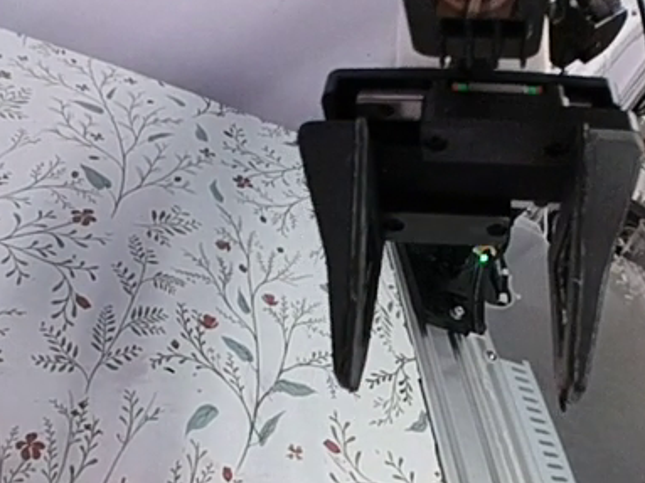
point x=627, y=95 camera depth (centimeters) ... 66.8
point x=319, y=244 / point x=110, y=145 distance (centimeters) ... 19.3
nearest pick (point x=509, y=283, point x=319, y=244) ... point x=319, y=244
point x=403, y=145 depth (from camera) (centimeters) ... 20.4
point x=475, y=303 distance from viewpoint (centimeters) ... 48.3
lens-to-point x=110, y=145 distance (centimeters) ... 45.0
